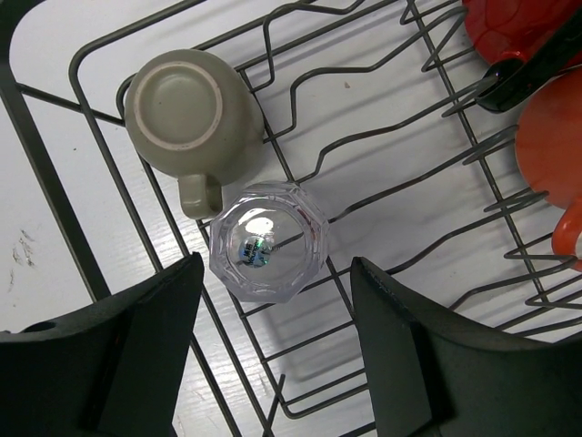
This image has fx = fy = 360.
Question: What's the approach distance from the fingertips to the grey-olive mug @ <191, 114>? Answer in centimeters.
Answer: 5.6 cm.

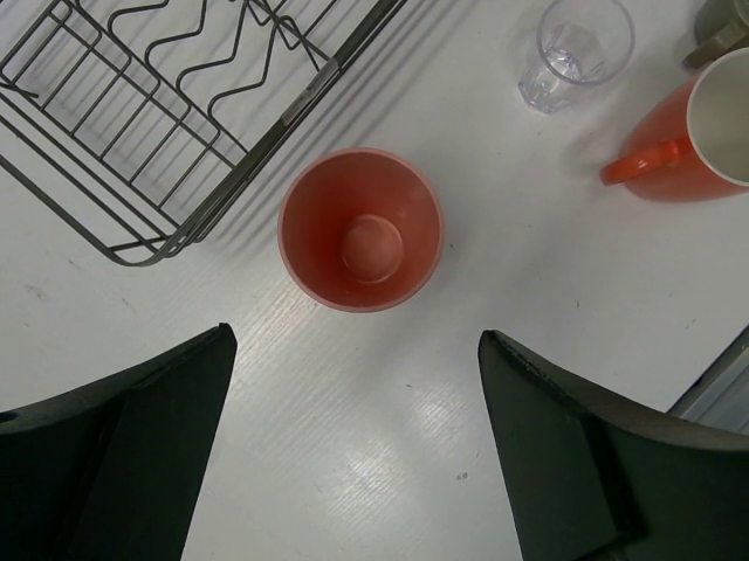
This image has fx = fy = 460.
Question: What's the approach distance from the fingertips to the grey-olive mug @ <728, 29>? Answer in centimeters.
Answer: 26.4 cm.

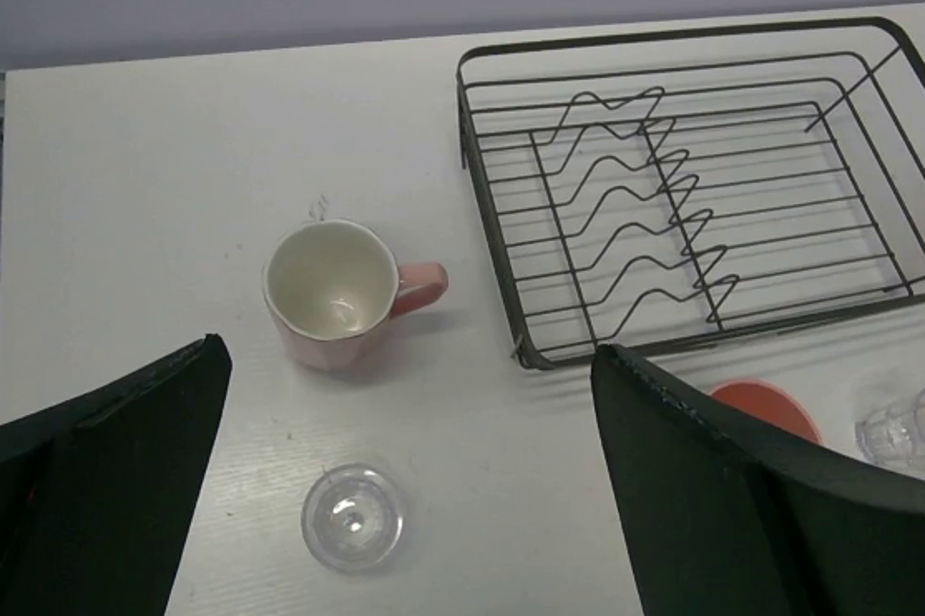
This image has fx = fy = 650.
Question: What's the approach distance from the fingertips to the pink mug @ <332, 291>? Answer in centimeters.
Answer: 21.7 cm.

